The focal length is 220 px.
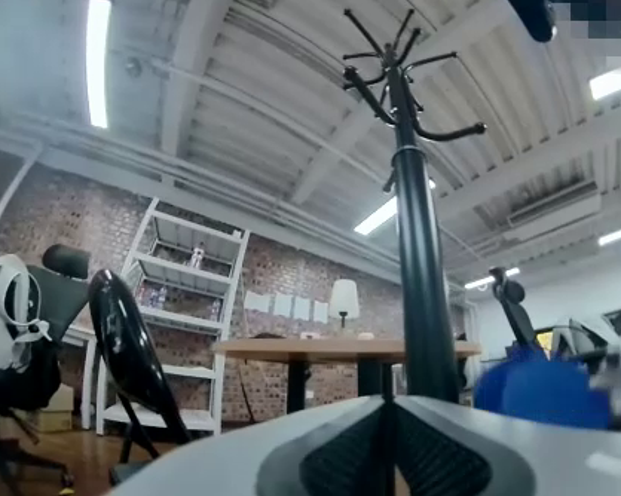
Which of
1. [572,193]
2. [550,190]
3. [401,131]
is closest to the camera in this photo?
[401,131]

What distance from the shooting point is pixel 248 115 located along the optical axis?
222.8 centimetres

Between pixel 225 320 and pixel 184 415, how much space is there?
2.974 ft

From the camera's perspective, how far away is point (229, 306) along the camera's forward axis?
191.5 centimetres

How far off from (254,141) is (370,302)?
106.65 inches

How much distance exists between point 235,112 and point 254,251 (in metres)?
1.550

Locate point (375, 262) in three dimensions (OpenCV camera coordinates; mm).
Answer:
(1082, 224, 3692)

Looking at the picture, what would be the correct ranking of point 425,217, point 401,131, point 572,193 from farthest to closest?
point 572,193 > point 401,131 > point 425,217

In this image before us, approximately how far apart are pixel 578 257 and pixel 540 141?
9.752 ft

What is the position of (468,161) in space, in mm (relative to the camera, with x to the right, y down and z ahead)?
(1714, -1085, 2109)

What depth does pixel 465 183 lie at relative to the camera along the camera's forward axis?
7.730 ft

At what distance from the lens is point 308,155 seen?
2559 mm

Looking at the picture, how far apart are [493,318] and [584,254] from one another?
236.4 centimetres

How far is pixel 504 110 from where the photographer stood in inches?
59.15

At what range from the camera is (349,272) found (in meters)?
3.449

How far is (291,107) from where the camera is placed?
2108mm

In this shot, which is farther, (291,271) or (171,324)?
(291,271)

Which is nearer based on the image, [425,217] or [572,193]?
[425,217]

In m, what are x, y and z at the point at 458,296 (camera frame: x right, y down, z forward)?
(3.177, 0.989, 4.062)

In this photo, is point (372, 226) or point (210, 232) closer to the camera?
point (210, 232)

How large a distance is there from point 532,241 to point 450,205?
1763 millimetres

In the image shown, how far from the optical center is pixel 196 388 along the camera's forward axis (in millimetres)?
1915

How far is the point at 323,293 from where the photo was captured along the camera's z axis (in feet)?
10.036
